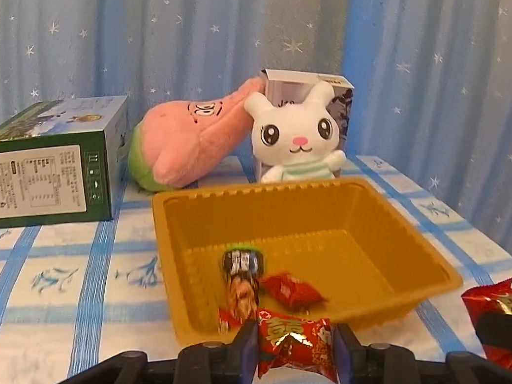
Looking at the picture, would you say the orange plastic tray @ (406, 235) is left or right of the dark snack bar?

right

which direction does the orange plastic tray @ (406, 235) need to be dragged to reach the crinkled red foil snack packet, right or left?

left

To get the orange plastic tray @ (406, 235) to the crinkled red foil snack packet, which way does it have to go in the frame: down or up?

down

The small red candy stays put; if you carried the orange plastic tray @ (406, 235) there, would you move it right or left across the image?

left

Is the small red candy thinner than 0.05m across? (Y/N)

Y

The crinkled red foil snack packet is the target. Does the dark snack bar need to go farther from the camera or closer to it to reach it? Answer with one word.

closer

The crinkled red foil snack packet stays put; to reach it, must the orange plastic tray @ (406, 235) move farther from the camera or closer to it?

closer

